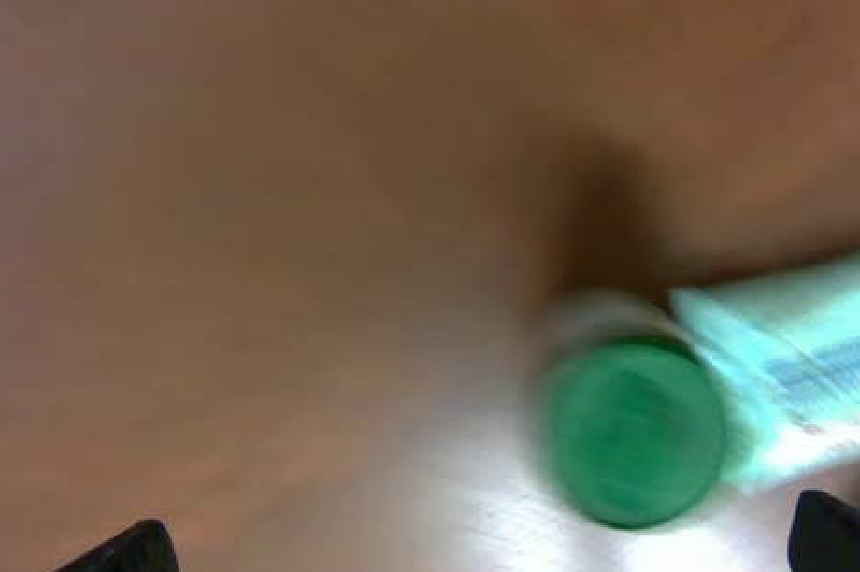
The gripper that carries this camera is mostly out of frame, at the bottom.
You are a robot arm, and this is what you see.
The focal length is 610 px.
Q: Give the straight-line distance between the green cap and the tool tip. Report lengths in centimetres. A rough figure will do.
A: The separation between the fingertips and the green cap measures 11 centimetres.
